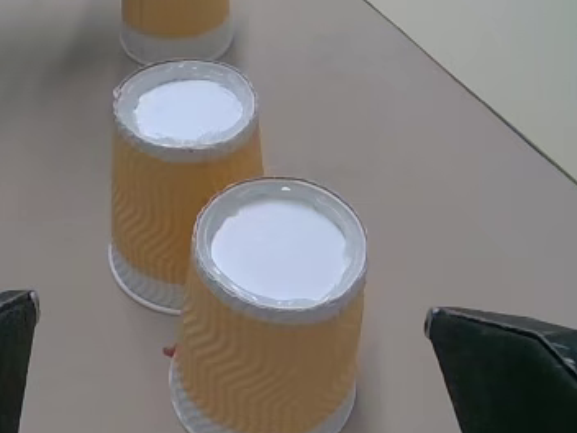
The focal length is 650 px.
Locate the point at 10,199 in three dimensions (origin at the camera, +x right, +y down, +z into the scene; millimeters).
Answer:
(-136, -9, 307)

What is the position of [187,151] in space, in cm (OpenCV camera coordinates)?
(-3.4, -2.2, 22.2)

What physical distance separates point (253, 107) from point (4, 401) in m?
0.175

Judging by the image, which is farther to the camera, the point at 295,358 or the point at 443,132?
the point at 443,132

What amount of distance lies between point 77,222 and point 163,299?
0.067 meters

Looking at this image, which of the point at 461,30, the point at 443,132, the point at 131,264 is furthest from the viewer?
the point at 461,30

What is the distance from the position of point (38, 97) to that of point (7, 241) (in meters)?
0.109

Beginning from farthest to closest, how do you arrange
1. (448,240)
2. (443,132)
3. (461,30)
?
(461,30), (443,132), (448,240)

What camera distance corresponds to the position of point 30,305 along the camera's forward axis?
92 mm

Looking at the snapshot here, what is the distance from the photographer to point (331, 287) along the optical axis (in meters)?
0.191

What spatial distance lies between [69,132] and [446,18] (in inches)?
10.30

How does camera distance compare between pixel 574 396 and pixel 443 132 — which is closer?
pixel 574 396

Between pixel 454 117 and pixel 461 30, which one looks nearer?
pixel 454 117

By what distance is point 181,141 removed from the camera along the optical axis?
8.82 inches

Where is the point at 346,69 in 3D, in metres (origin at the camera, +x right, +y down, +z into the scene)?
(0.033, -0.088, 0.412)

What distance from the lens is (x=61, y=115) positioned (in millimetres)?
354

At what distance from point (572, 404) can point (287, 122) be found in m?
0.308

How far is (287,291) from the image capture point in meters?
0.187

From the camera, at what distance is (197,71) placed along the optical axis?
25.3cm

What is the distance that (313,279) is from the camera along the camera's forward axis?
0.192 meters

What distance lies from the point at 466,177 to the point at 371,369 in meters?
0.131

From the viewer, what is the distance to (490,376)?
8.9 centimetres

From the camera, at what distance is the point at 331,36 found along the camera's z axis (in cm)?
43.6
